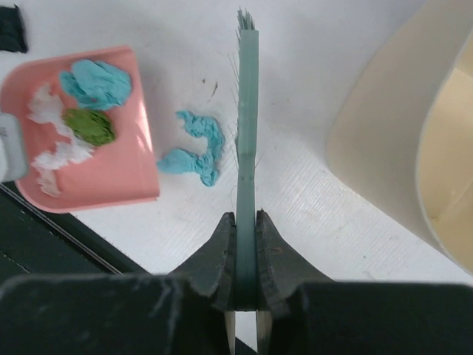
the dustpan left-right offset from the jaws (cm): left: 14.3
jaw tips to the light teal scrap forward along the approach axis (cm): 19.6
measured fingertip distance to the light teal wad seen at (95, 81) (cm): 22.4
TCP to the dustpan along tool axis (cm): 13.2
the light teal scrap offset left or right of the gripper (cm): left: 4.3
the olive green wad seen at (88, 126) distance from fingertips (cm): 22.4
